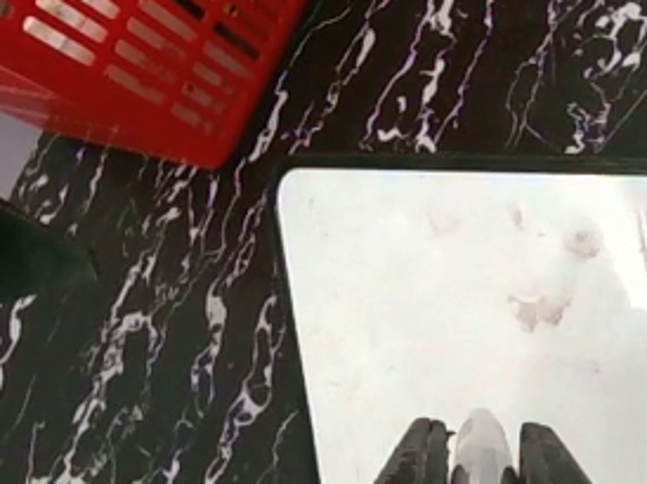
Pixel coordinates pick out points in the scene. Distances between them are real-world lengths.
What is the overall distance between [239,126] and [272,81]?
0.04 meters

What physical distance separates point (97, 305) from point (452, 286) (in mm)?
421

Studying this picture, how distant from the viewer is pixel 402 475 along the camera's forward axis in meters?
0.13

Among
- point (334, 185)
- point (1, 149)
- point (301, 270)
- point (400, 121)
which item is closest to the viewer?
point (334, 185)

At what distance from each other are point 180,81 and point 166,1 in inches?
1.84

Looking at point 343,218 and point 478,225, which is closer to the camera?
point 478,225

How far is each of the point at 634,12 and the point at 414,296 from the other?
236 millimetres

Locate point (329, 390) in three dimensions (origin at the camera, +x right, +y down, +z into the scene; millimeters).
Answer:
(3, 58, 363)

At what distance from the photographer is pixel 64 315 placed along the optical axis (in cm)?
69.8

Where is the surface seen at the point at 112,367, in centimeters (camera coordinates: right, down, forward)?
(-13.6, 8.3, 63.5)

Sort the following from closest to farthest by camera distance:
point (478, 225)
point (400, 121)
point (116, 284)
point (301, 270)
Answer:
point (478, 225) → point (301, 270) → point (400, 121) → point (116, 284)

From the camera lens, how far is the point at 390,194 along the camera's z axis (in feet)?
1.03

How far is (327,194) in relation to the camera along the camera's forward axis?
0.34 meters

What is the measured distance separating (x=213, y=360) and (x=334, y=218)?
252 mm

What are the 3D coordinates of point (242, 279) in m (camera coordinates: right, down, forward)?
(-0.048, 0.024, 0.582)

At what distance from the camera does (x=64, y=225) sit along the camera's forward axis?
751 mm

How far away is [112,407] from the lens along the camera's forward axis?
61.7 centimetres

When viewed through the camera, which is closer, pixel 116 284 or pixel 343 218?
pixel 343 218

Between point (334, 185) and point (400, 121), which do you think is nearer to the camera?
point (334, 185)

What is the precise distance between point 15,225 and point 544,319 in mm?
237

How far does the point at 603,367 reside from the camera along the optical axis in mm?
265

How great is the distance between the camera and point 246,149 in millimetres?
636

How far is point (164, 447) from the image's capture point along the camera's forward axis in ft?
1.86
